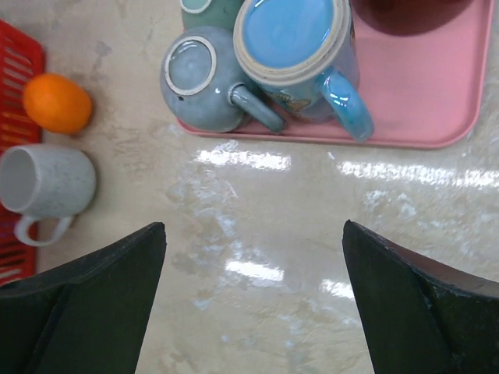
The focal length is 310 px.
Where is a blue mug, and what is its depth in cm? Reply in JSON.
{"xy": [295, 44], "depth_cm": 20.3}
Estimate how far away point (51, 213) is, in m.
0.372
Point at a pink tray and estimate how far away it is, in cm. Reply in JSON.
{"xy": [422, 79], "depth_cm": 27.6}
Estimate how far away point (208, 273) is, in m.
0.358
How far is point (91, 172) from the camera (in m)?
0.404
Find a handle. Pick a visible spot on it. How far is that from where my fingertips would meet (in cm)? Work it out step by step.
Where the fingertips would meet: pixel (252, 228), depth: about 14.9 cm
Handle: pixel (242, 97), depth: about 26.2 cm
Forward = object depth - fingertip depth = 26.2 - 14.9 = 11.3 cm
Right of the fingertips: about -1.0 cm
Down from the fingertips: about -9.8 cm
Straight-line distance = sqrt(forward^2 + right^2 + down^2) = sqrt(11.3^2 + (-1.0)^2 + (-9.8)^2) = 15.0 cm
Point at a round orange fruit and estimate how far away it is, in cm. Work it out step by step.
Pixel: (56, 103)
Edges: (44, 128), (68, 79)
Apparent span = sqrt((68 - 44)^2 + (128 - 79)^2) = 55 px
Real span: about 6.9 cm
Depth = focal length * real span / apparent span = 310 * 6.9 / 55 = 38.9 cm
